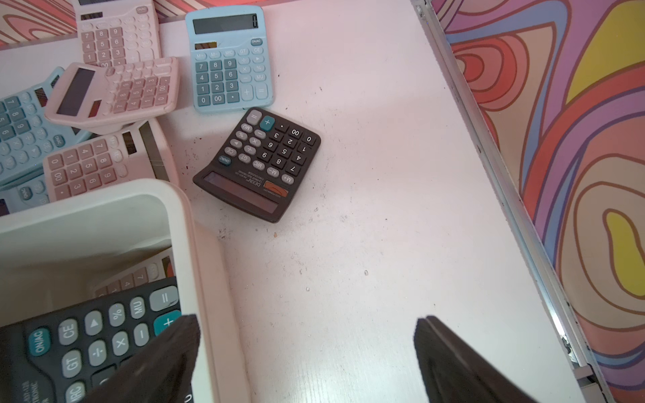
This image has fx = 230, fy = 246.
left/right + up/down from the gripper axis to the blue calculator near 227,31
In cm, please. left: 13.4cm / up: 15.2cm
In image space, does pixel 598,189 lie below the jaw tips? no
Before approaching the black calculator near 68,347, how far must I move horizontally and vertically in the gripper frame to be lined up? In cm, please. left: 21.5cm / down: 10.9cm
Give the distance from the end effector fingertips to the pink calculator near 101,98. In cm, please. approximately 39.4cm
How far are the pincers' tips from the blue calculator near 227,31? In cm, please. approximately 41.3cm
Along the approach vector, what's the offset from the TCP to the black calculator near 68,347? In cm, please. approximately 5.9cm
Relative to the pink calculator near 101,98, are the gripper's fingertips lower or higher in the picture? lower
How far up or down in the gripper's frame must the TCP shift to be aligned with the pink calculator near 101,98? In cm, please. up: 6.8cm
